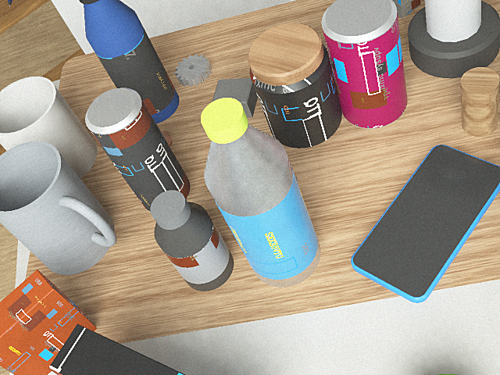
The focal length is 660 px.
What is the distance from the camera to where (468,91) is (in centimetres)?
57.2

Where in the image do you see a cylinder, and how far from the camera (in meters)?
(480, 101), 0.575 meters

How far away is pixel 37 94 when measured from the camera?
27.99 inches

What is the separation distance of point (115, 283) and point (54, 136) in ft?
0.543

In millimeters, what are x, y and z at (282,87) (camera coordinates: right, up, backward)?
(29, 90, -592)

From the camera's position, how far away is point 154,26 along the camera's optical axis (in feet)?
3.790

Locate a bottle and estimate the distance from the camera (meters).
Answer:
(191, 241), 0.536 meters

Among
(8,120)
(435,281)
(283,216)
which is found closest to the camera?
(283,216)

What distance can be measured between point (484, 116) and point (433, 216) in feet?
0.344

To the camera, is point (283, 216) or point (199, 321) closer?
point (283, 216)

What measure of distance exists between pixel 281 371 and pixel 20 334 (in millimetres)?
216

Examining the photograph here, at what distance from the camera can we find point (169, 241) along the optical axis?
1.761 ft

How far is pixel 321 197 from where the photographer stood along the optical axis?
62.1 centimetres

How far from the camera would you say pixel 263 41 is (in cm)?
60.9

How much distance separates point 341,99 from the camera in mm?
639

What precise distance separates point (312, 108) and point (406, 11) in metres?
0.203

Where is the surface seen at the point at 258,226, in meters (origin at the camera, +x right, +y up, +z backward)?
(0.006, -0.029, -0.497)

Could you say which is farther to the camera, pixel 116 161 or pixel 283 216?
pixel 116 161

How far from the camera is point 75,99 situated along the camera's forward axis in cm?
80.3
